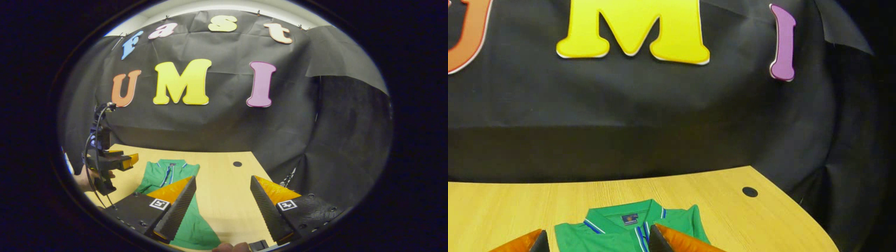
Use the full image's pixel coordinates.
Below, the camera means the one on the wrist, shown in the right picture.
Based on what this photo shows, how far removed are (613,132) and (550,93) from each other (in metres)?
0.165

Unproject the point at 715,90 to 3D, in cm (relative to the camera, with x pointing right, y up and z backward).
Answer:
(11.8, 10.6, -48.3)

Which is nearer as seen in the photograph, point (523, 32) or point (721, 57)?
point (523, 32)

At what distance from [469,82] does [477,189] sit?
0.308 metres

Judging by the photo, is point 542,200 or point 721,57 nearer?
point 542,200

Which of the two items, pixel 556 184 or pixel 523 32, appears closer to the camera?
pixel 523 32

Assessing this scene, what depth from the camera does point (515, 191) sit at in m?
0.299

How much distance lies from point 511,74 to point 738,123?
23.45 inches

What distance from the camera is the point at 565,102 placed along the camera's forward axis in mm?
323

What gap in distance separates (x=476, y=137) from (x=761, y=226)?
2.286 ft

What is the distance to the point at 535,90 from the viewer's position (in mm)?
290

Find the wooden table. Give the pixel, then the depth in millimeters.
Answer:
[496, 213], 220 millimeters

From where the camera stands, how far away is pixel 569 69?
0.313 meters

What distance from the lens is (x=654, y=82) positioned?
0.395 metres

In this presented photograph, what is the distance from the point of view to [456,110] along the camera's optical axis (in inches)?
7.96

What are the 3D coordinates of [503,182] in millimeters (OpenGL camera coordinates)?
(-398, -142, -301)

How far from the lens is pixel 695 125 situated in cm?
49.2

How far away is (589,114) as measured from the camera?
0.351 m
